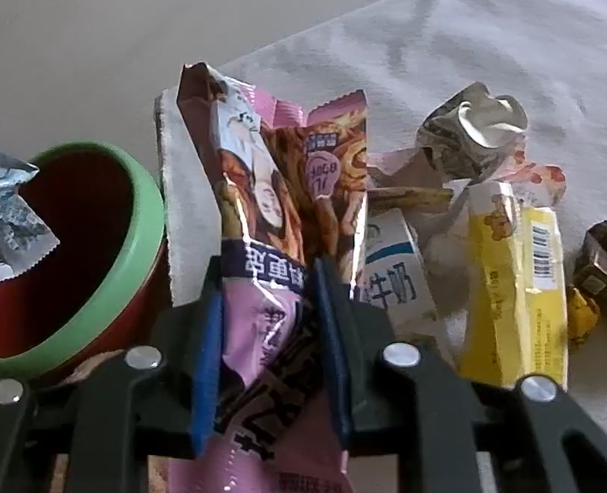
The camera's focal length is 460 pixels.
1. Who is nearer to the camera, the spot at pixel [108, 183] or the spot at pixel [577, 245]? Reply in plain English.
That's the spot at pixel [577, 245].
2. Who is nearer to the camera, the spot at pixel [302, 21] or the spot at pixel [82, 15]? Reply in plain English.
That's the spot at pixel [82, 15].
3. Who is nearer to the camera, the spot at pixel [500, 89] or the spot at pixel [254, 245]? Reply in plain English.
That's the spot at pixel [254, 245].
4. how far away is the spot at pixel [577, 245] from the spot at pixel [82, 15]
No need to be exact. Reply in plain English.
Somewhere around 559 mm.
